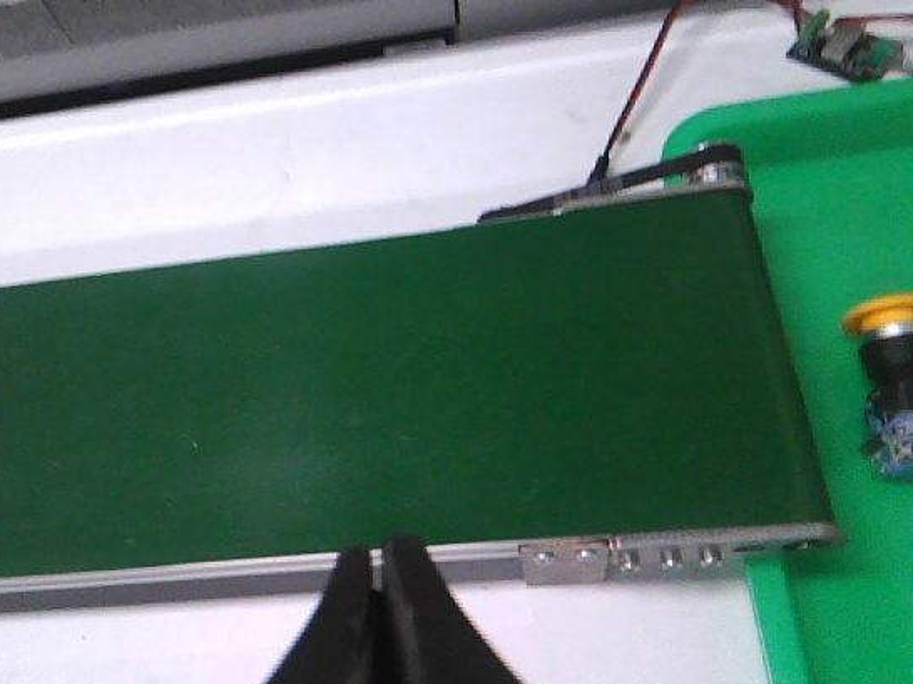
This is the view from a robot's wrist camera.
which way to nudge the arm for the bright green tray at pixel column 830, row 154, left or right
=> right
From the camera, how far is the bright green tray at pixel column 830, row 154 in mm? Digits only.
=> 420
up or down in the picture so the gripper points at the bright green tray at pixel column 830, row 154
=> up
